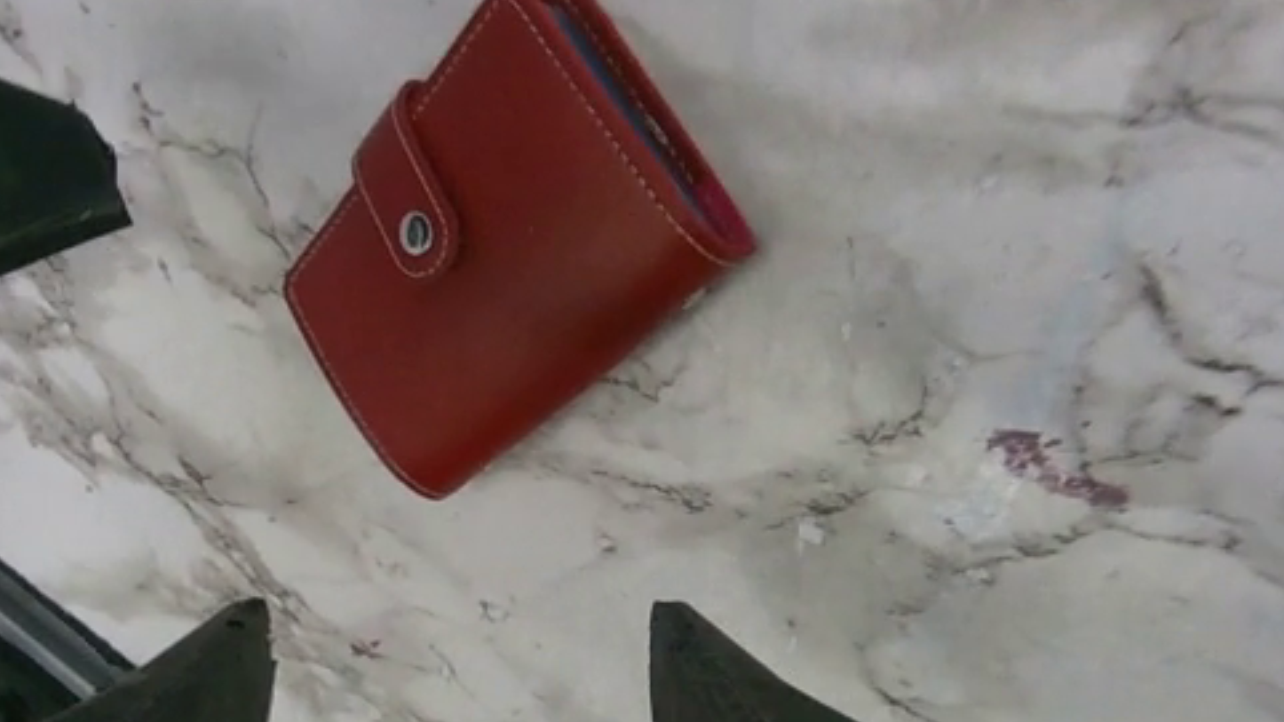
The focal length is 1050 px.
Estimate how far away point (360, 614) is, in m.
0.322
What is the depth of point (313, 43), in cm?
26.9
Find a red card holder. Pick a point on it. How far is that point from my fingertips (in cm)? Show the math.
Where the fingertips would meet: at (457, 627), depth ~ 14.9 cm
Red card holder: at (534, 214), depth ~ 21.8 cm
Forward = object depth - fingertip depth = 21.8 - 14.9 = 6.9 cm
Right of the fingertips ~ 1.3 cm
Down from the fingertips ~ -7.7 cm
Straight-line distance = sqrt(forward**2 + right**2 + down**2) = sqrt(6.9**2 + 1.3**2 + (-7.7)**2) = 10.4 cm
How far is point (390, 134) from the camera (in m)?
0.234
